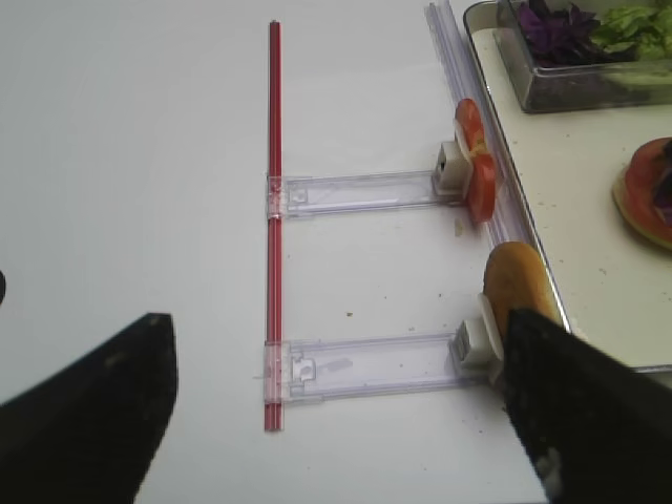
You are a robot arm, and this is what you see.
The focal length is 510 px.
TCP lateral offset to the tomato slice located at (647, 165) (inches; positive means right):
+9.0
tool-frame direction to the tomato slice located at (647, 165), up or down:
down
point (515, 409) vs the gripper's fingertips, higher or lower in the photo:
lower
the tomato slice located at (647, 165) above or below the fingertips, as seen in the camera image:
above
